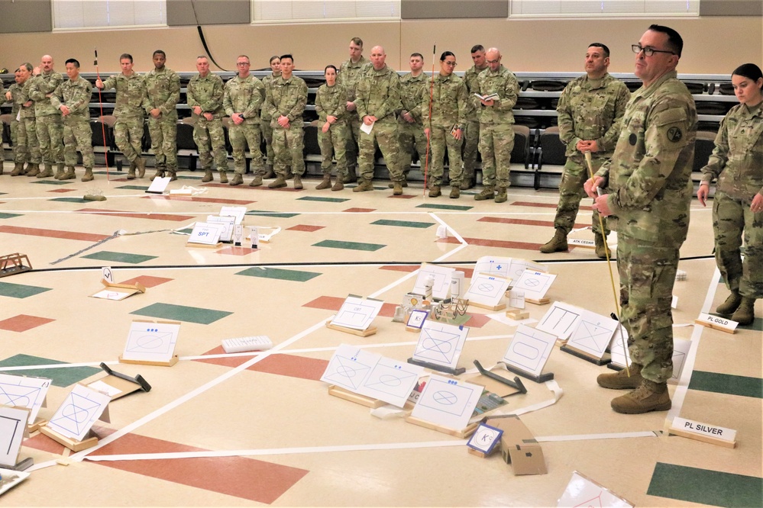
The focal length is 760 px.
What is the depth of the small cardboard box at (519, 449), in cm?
273.2
